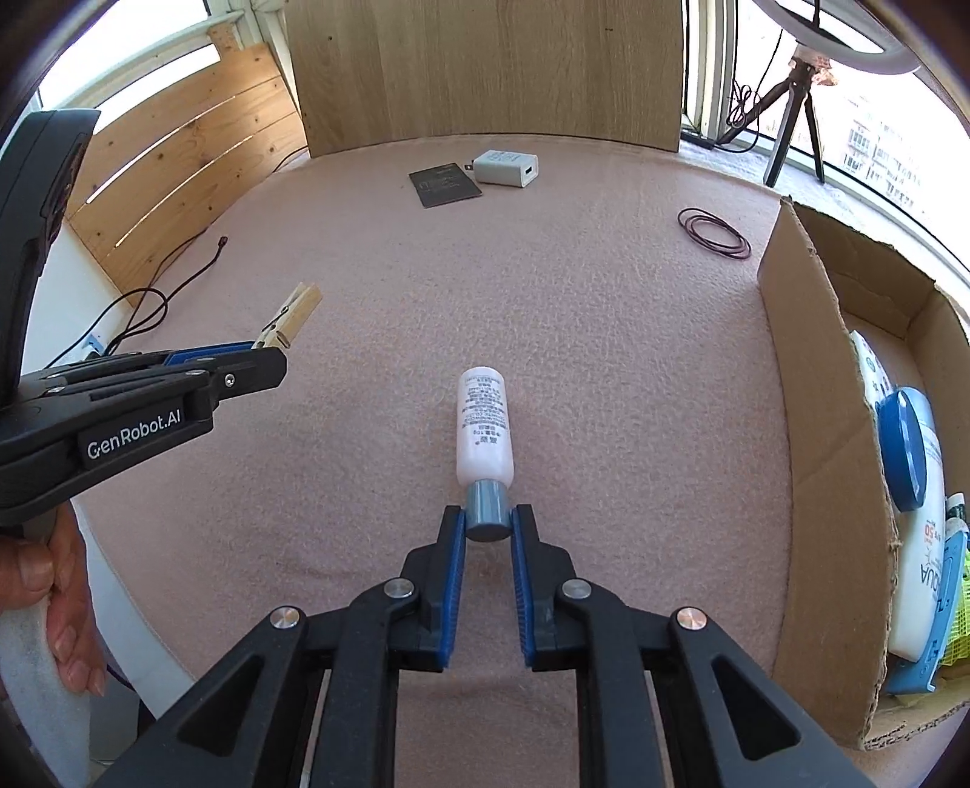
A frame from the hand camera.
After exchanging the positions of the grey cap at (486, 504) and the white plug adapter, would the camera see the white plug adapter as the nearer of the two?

yes

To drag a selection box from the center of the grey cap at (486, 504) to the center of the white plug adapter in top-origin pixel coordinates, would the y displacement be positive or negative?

negative

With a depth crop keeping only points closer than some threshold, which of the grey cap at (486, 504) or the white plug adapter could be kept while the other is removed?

the grey cap

